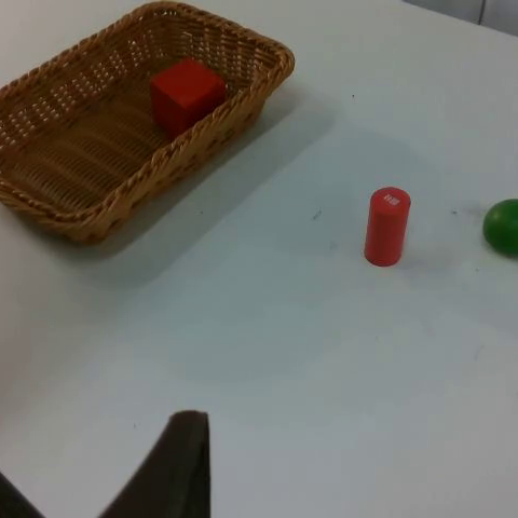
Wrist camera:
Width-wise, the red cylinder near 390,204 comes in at 1.1 in.
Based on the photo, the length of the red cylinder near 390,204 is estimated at 2.6 in.
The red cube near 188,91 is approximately 2.7 in in width.
